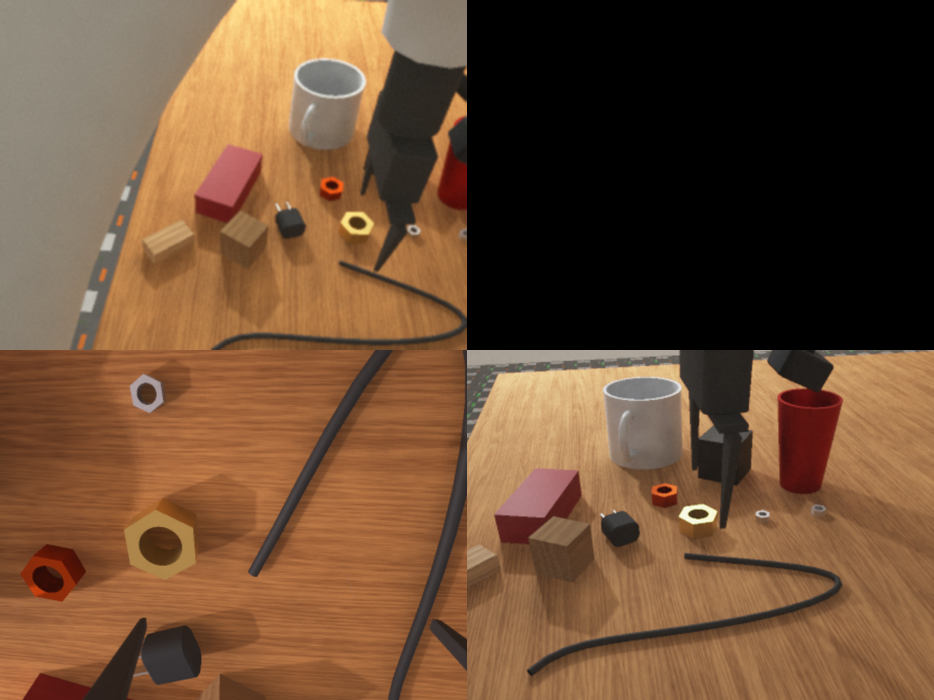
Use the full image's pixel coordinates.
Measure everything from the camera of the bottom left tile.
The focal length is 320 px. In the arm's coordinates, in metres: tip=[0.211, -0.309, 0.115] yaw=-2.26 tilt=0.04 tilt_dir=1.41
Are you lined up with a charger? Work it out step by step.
Charger: pixel (170, 655)
Spot straight below the gripper: (266, 544)
Offset right in the image ≈ -0.050 m
Offset up in the image ≈ -0.061 m
Image right, in the arm's axes = (cos(yaw), sin(yaw)) = (cos(-2.26), sin(-2.26)) = (-0.636, -0.772)
Image up, in the arm's axes = (-sin(yaw), cos(yaw)) = (0.772, -0.636)
Move = offset right × image right + offset up × image up = -0.050 × (-0.636, -0.772) + (-0.061) × (0.772, -0.636) = (-0.015, 0.077) m
Goal = tip + move = (0.211, -0.309) + (-0.015, 0.077) = (0.196, -0.232) m
Distance to move = √((-0.015)² + 0.077²) = 0.078 m
Lined up (within 0.02 m)? 0.078 ≥ 0.02, so no
